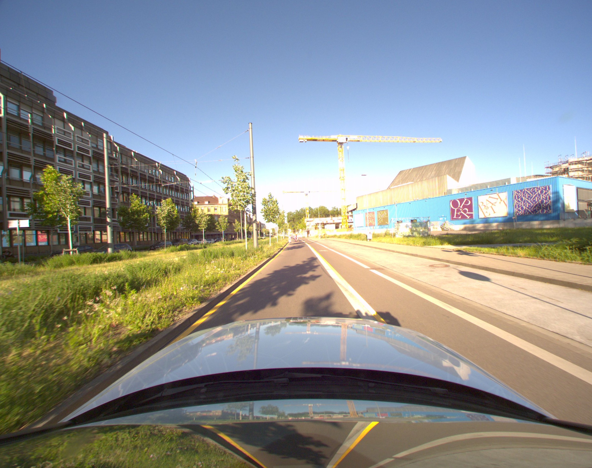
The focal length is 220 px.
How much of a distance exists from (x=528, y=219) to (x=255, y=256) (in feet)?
156

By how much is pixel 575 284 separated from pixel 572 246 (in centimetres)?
472

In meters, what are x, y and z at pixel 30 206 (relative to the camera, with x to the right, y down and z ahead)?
(-28.38, -2.72, 23.27)

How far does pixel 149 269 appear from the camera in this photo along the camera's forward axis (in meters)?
7.61

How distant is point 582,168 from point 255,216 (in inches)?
3824

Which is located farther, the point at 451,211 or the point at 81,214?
the point at 451,211

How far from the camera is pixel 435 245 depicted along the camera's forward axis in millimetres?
15728

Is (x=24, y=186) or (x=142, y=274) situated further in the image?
(x=24, y=186)

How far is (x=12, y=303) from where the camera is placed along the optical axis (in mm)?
3189

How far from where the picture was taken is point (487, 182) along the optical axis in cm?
4714

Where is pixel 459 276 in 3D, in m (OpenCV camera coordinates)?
(5.16, 1.41, 7.18)

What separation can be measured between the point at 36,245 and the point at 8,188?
7.30m

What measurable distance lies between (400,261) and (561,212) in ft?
139

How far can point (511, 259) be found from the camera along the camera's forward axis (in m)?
8.77

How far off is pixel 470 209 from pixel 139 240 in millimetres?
71235

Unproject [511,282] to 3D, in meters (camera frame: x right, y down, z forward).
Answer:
(5.87, 1.37, 6.14)

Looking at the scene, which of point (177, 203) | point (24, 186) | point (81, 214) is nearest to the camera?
point (81, 214)

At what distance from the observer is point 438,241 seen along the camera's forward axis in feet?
54.8

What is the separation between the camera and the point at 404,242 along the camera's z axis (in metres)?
20.0

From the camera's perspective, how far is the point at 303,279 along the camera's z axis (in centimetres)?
754

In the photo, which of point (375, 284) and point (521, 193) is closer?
point (375, 284)

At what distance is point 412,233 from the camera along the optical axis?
2861 cm

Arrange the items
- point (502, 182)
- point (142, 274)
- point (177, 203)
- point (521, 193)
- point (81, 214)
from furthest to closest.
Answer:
point (177, 203), point (502, 182), point (521, 193), point (81, 214), point (142, 274)
